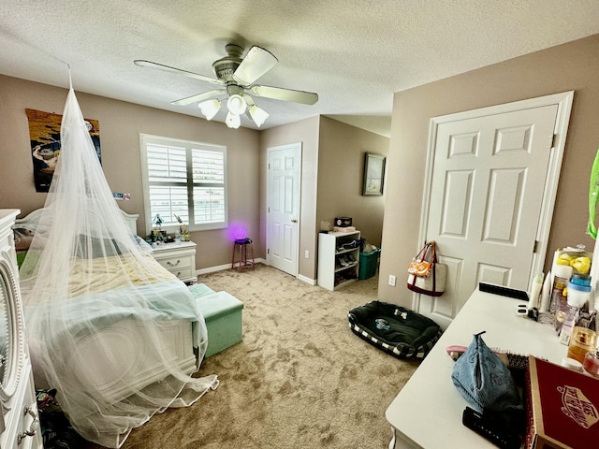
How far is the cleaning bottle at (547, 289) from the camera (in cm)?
132.9
